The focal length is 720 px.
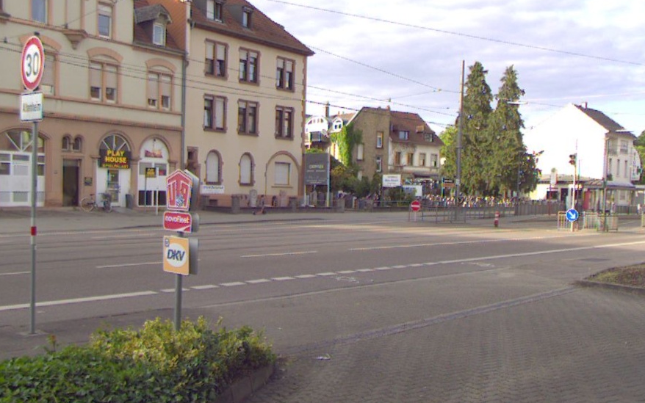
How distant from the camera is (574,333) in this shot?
8.90 m

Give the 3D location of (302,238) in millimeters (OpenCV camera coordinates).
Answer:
(-694, 1135, 23292)

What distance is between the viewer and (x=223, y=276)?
45.9 ft

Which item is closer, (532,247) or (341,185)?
(532,247)

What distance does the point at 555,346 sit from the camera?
8.24 m

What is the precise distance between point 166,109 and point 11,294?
33470 mm

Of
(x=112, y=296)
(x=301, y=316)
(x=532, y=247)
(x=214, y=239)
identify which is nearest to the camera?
(x=301, y=316)

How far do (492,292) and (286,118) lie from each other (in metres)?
41.4

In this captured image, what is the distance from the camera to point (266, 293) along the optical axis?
474 inches

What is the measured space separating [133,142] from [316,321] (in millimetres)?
33909

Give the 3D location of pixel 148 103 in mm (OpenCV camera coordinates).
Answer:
(-10304, -5514, 42043)

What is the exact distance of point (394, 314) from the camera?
10.5 meters

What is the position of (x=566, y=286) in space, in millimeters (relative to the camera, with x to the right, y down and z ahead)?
(4419, 1503, 13499)

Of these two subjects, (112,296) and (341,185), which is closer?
(112,296)

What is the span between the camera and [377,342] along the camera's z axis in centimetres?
823

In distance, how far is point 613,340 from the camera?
8.37m

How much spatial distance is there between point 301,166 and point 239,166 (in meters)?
6.23

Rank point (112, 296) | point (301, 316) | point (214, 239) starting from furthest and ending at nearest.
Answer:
point (214, 239) → point (112, 296) → point (301, 316)

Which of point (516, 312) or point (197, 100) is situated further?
point (197, 100)

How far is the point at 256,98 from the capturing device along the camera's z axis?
163 feet

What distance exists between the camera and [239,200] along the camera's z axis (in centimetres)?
4524

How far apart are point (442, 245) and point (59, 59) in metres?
24.4

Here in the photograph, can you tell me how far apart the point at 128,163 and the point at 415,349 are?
35.7 m
